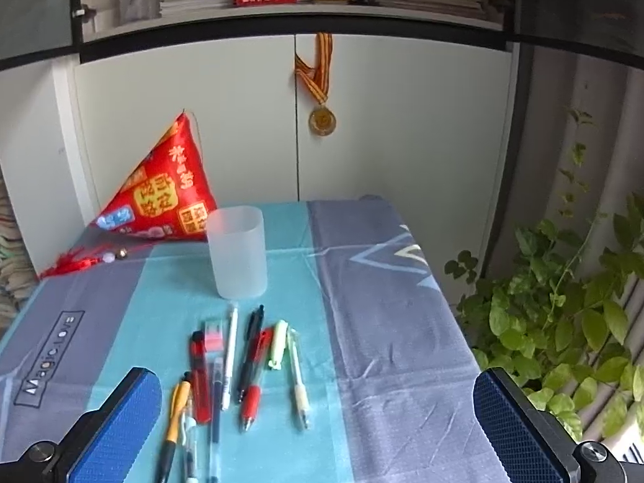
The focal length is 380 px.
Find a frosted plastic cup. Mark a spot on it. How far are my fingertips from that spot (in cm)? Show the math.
Where the fingertips would meet: pixel (321, 364), depth: about 12.9 cm
Frosted plastic cup: pixel (237, 248), depth: about 42.8 cm
Ahead = object depth - fingertip depth = 42.8 - 12.9 = 29.9 cm
Right of the fingertips: about -9.3 cm
Down from the fingertips: about -4.9 cm
Straight-line distance = sqrt(ahead^2 + right^2 + down^2) = sqrt(29.9^2 + (-9.3)^2 + (-4.9)^2) = 31.7 cm
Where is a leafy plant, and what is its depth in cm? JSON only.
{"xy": [551, 324], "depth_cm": 59.2}
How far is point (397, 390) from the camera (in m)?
0.345
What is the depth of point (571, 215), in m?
0.548
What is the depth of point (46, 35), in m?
0.540
